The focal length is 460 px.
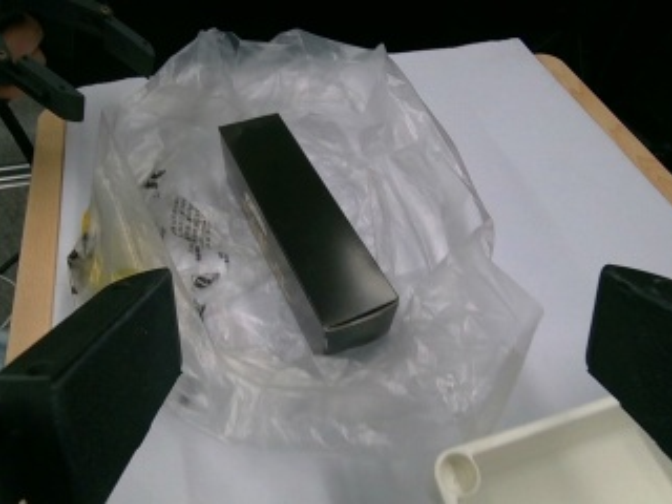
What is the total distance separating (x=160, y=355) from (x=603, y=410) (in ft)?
0.681

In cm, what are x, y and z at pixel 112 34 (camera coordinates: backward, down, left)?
(-32.1, -15.3, 15.7)

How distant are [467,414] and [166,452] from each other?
0.167 meters

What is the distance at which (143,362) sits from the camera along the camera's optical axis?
7.4 centimetres

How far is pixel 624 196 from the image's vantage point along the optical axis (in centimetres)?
41.0

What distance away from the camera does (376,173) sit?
38.2 cm

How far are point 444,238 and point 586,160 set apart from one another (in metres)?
0.195

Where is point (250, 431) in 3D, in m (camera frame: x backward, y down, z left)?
(-0.214, 0.084, 0.040)

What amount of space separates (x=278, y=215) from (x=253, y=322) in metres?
0.073

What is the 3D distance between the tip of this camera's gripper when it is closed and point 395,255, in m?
0.234

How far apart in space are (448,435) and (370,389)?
4.0cm

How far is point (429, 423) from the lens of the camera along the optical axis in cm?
20.6

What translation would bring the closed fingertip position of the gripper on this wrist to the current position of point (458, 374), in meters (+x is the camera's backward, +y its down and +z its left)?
(-0.092, 0.049, -0.045)

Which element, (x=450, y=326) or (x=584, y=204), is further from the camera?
(x=584, y=204)

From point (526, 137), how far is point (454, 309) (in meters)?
0.281

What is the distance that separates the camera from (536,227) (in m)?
0.381

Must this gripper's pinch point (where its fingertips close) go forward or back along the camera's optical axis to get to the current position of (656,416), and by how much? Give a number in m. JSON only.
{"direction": "back", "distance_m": 0.038}

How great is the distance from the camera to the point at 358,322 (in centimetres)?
25.2

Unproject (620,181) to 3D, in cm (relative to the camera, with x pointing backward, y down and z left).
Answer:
(-42.2, -6.6, -26.7)

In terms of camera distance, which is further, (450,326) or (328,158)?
(328,158)

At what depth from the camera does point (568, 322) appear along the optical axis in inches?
13.00

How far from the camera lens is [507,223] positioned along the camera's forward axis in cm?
38.3

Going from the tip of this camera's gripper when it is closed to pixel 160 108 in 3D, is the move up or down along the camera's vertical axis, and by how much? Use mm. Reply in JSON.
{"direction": "up", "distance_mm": 103}

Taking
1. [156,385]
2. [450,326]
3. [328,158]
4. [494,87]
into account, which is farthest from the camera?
[494,87]

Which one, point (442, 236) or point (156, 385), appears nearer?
point (156, 385)

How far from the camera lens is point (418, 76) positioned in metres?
0.498

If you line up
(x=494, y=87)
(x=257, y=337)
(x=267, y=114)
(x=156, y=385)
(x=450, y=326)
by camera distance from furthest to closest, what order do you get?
(x=494, y=87) → (x=267, y=114) → (x=257, y=337) → (x=450, y=326) → (x=156, y=385)
